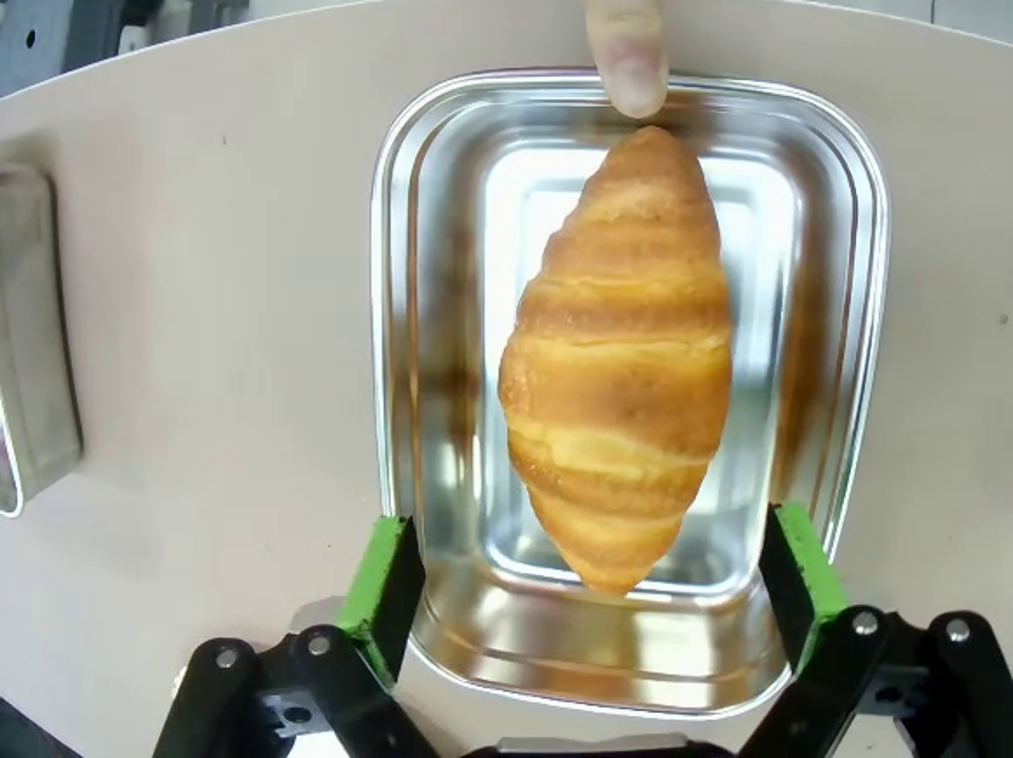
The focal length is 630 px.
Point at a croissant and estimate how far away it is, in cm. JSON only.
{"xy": [618, 356], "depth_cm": 16.4}
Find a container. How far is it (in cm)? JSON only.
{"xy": [490, 155], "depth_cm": 19.3}
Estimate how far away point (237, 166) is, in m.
0.217
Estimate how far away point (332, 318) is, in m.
0.225
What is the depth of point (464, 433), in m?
0.217
